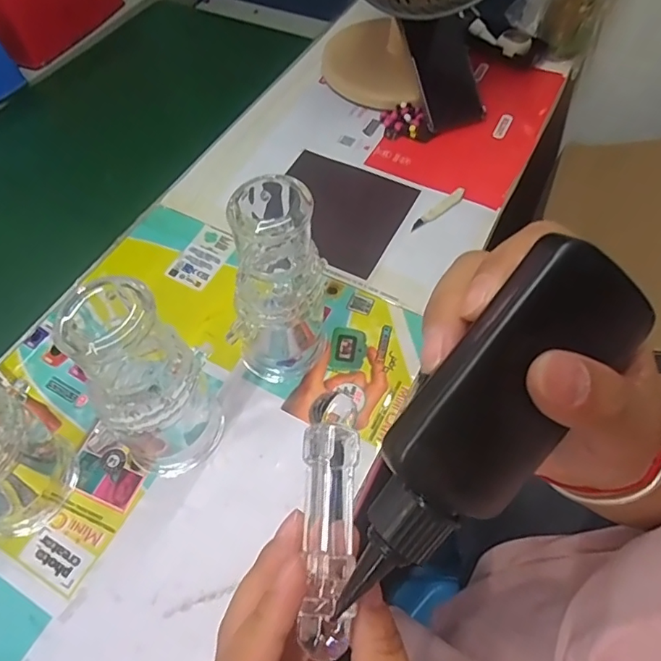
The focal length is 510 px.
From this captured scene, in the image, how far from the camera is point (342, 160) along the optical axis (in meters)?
0.586

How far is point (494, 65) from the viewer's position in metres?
0.671

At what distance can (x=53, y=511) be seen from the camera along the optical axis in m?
0.379

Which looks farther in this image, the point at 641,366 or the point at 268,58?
the point at 268,58

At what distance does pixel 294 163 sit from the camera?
23.35 inches

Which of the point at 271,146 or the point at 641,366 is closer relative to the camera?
the point at 641,366

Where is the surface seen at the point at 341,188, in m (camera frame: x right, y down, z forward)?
(0.012, -0.166, 0.594)

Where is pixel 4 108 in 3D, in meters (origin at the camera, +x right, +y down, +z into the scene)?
(-0.451, -0.307, 0.675)

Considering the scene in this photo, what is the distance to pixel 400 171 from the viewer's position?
0.576 metres

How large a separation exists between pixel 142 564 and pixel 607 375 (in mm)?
336

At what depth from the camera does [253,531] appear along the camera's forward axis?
1.232 ft

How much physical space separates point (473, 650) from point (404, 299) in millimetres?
281

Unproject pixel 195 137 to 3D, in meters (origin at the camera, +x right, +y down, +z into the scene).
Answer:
(-0.240, -0.341, 0.882)

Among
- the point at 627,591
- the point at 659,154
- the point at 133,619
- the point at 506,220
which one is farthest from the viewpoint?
the point at 506,220

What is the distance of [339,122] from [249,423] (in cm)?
39.3

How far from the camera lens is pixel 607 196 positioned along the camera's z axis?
67.1cm

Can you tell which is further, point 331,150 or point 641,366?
point 331,150

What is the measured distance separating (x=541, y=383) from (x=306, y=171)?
49.6cm

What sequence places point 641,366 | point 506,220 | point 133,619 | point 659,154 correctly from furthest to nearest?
point 506,220 > point 659,154 > point 133,619 > point 641,366

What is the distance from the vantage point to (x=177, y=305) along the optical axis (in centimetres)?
47.8

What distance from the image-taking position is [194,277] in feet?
1.626

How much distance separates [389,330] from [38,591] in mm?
336

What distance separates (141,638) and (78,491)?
0.380 ft
